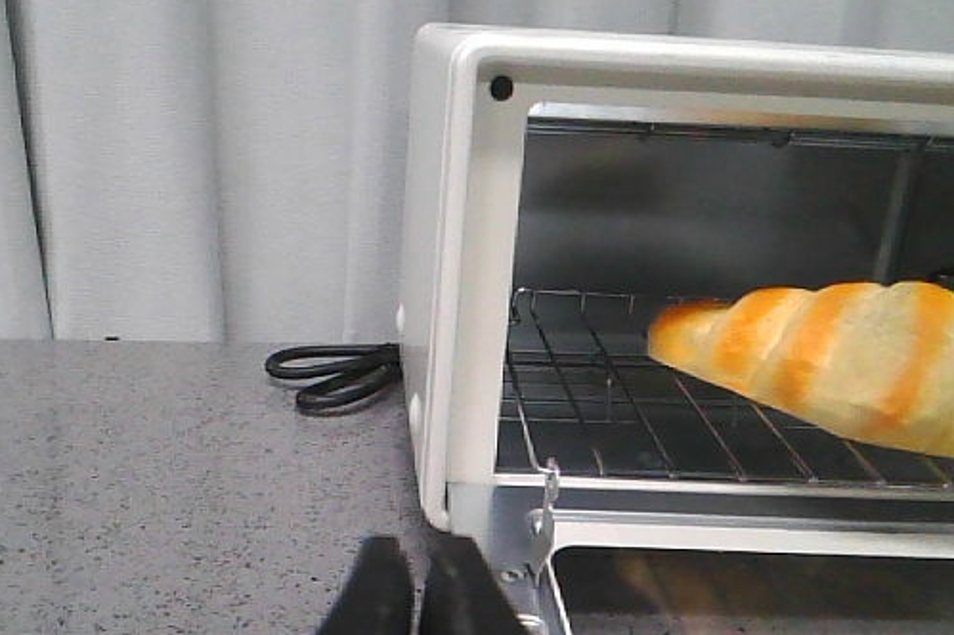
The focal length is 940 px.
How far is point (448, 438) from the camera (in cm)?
35.4
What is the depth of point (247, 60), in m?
0.573
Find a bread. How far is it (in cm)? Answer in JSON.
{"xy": [893, 366], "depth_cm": 31.9}
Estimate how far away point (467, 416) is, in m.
0.351
